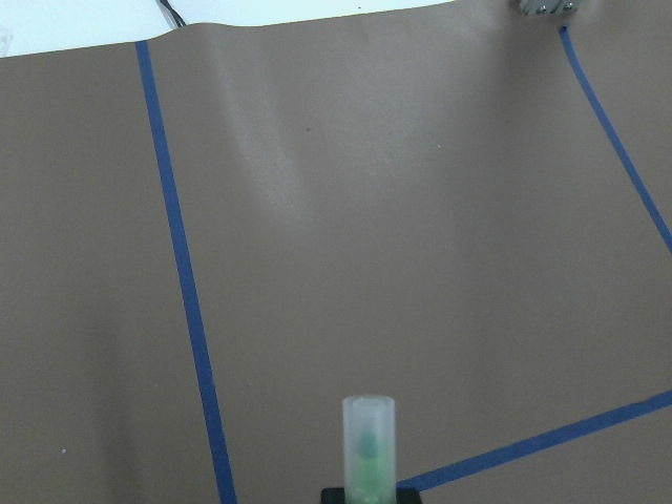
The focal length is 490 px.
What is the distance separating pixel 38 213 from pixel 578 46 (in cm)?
51.2

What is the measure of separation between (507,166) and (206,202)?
25.8cm

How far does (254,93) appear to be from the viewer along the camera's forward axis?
41.9cm

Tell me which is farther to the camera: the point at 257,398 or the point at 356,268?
the point at 356,268

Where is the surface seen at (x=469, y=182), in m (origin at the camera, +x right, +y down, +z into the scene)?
(0.114, -0.062, 0.416)

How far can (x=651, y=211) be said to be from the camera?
16.91 inches

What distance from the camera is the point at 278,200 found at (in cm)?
38.8

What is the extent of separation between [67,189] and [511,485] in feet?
1.268

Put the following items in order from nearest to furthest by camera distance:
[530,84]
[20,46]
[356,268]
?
[356,268]
[530,84]
[20,46]

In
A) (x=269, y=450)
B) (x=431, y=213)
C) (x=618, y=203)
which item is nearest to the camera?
(x=269, y=450)

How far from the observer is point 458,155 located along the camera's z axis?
424 mm

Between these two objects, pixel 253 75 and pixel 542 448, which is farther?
pixel 253 75

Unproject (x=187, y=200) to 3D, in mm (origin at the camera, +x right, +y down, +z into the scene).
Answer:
(-115, -42, 378)

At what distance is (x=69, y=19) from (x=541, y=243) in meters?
0.556

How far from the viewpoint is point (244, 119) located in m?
0.409

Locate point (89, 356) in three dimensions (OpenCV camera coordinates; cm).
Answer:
(-16.6, 6.9, 32.9)

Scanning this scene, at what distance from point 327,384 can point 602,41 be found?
0.442m

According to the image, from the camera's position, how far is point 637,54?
1.626 ft

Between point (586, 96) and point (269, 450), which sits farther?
point (586, 96)

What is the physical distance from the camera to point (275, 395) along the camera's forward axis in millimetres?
335

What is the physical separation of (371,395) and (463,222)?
0.160m

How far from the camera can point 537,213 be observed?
1.357 ft

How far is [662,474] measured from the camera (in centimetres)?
35.0
